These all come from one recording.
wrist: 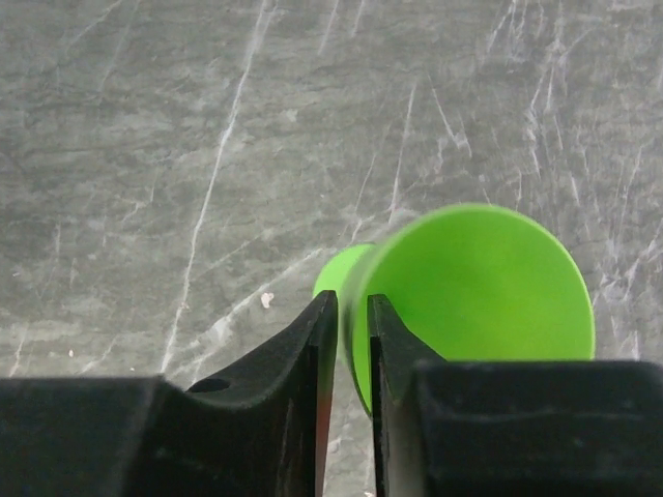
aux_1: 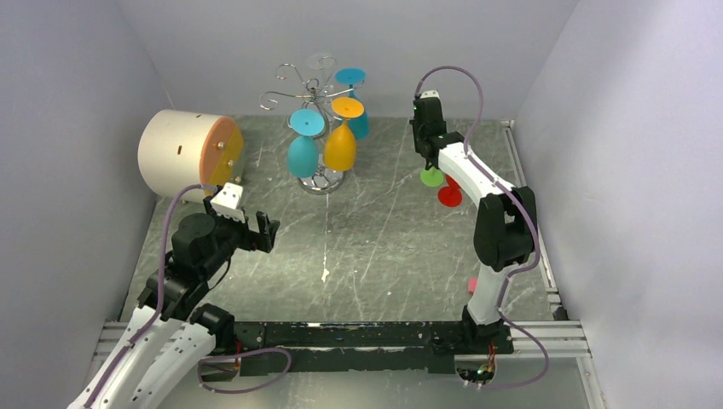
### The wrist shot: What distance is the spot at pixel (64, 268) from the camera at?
Roughly 27.5 cm.

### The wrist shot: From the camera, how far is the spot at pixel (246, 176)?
Roughly 29.2 cm.

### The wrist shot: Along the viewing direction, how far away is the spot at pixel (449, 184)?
Roughly 31.2 cm.

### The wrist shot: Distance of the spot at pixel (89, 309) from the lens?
Roughly 27.6 cm.

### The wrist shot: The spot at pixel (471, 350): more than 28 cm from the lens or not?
No.

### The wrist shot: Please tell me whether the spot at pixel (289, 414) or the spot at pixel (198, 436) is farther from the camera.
The spot at pixel (289, 414).

